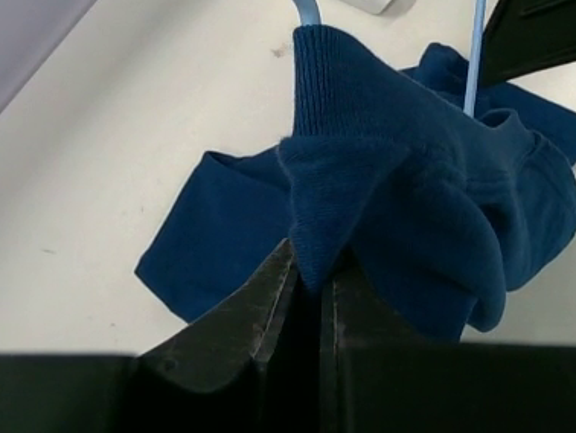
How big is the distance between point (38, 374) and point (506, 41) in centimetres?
24.0

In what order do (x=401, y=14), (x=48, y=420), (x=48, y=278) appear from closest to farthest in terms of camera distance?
(x=48, y=420) < (x=401, y=14) < (x=48, y=278)

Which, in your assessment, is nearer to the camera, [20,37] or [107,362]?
[107,362]

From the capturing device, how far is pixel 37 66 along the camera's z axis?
696mm

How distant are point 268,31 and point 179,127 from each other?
0.415 ft

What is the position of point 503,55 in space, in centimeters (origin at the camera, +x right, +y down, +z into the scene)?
(9.0, -6.7, 23.9)

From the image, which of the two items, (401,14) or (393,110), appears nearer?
(393,110)

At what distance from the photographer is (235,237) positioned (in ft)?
1.55

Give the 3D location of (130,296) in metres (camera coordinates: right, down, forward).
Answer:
(-0.138, 0.070, 0.539)

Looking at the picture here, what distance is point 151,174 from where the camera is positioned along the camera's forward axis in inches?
22.56

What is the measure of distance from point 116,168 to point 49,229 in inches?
3.55

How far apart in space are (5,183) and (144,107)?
17.8cm

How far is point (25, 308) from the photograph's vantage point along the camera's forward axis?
1.915 ft

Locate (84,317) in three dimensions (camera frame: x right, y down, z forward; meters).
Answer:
(-0.181, 0.090, 0.553)

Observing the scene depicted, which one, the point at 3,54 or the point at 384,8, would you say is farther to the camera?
the point at 3,54

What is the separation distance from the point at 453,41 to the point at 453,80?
0.05 metres

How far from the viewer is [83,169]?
2.003 ft

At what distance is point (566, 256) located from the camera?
401 mm

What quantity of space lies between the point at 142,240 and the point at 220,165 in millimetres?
114

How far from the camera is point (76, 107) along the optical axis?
2.112 ft

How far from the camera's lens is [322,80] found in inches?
4.76

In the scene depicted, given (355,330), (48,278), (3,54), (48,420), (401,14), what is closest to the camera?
(48,420)

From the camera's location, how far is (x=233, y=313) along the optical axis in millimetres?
97
